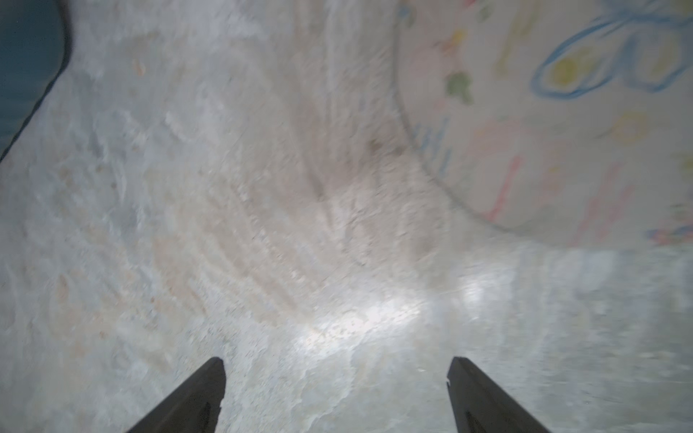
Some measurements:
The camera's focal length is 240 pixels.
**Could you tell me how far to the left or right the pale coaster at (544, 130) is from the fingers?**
Right: 9.5 centimeters.

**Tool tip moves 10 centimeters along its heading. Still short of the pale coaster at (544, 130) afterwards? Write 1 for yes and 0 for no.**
0

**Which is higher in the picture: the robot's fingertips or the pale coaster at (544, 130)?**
The pale coaster at (544, 130).

